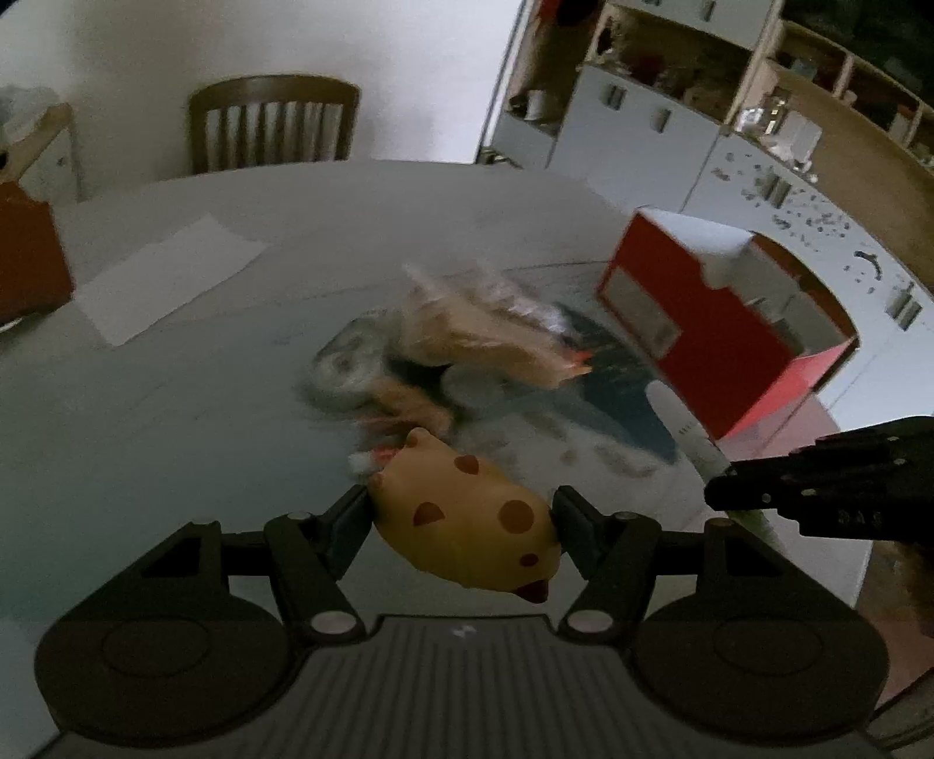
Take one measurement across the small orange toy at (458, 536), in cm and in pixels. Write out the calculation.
Physical size ≈ 4.1 cm
Edges: (439, 576), (494, 466)
Size in pixels = √((494 − 439)² + (576 − 466)²) = 123 px
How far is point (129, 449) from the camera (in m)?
0.204
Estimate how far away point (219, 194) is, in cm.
40.9
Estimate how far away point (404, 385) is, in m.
0.270
